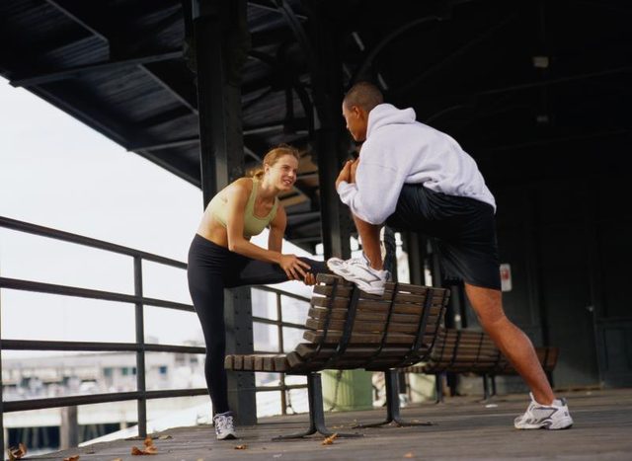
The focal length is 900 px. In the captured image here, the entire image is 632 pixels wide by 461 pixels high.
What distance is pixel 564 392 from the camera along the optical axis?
13078 mm

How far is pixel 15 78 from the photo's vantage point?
1033 cm

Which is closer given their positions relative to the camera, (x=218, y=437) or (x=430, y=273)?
(x=218, y=437)

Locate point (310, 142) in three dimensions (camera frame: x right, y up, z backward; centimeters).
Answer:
(-7, 109, -1116)

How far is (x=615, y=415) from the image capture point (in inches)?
214

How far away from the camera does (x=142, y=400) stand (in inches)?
226

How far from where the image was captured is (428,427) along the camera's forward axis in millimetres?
5160

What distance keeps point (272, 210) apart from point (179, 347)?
6.23ft

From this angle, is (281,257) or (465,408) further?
(465,408)

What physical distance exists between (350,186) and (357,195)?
5.0 inches

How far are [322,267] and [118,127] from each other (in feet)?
28.6

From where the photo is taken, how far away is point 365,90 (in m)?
4.33

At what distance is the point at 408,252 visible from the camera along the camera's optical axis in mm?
17906

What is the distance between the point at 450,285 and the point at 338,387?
7500mm

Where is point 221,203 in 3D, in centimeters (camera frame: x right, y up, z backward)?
(-52, 15, -495)

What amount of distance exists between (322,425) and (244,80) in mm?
8651

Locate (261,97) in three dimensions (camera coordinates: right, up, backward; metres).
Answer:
(-0.74, 1.80, -12.12)

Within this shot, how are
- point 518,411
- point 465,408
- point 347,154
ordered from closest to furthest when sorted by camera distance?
point 518,411
point 465,408
point 347,154

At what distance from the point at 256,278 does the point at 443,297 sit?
125 centimetres

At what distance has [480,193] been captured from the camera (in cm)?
412

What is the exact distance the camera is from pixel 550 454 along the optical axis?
10.1 ft

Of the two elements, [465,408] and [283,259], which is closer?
[283,259]

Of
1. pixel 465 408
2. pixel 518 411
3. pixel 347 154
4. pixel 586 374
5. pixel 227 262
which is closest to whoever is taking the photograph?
pixel 227 262
